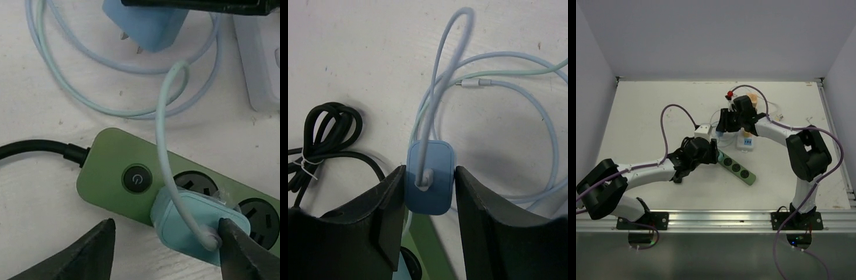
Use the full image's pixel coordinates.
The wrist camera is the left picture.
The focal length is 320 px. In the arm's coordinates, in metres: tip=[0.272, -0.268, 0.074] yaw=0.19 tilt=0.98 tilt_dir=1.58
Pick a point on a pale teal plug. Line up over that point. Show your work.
Pale teal plug: at (192, 222)
Going straight down, the gripper lands at: (167, 224)
Error right in the picture ≈ 0.006 m
Error up in the picture ≈ 0.001 m
Picture right, in the arm's axes = (cos(yaw), sin(yaw)) = (cos(0.19), sin(0.19)) = (0.982, 0.189)
Picture up, in the arm's axes = (-sin(yaw), cos(yaw)) = (-0.189, 0.982)
Move = error right × picture right + error up × picture up = 0.006 × (0.982, 0.189) + 0.001 × (-0.189, 0.982) = (0.006, 0.002) m
Target = tip + move = (0.272, -0.268) + (0.006, 0.002) = (0.278, -0.266) m
Distance to move = √(0.006² + 0.002²) = 0.006 m
Lined up to begin with (within 0.02 m)? 0.006 < 0.02, so yes
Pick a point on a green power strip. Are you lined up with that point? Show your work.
Green power strip: at (279, 230)
Going straight down, the gripper lands at: (167, 224)
Error right in the picture ≈ 0.083 m
Error up in the picture ≈ -0.007 m
Picture right, in the arm's axes = (cos(yaw), sin(yaw)) = (cos(0.19), sin(0.19)) = (0.982, 0.189)
Picture up, in the arm's axes = (-sin(yaw), cos(yaw)) = (-0.189, 0.982)
Move = error right × picture right + error up × picture up = 0.083 × (0.982, 0.189) + (-0.007) × (-0.189, 0.982) = (0.083, 0.009) m
Target = tip + move = (0.272, -0.268) + (0.083, 0.009) = (0.355, -0.259) m
Distance to move = √(0.083² + 0.009²) = 0.083 m
Lined up (within 0.02 m)? 0.083 ≥ 0.02, so no
